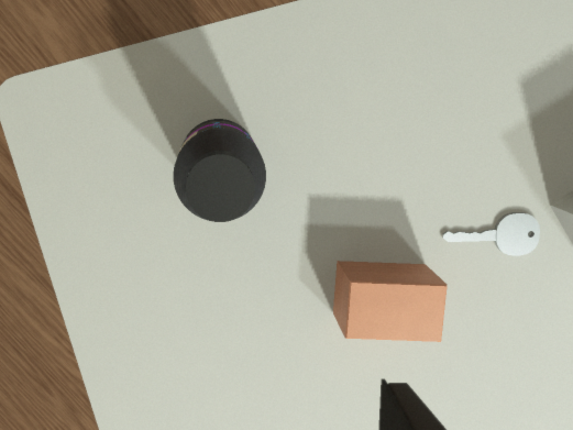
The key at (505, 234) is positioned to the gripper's right.
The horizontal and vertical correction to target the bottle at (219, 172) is 0.012 m to the right and 0.024 m up.
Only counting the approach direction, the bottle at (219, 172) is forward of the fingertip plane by 0.145 m.
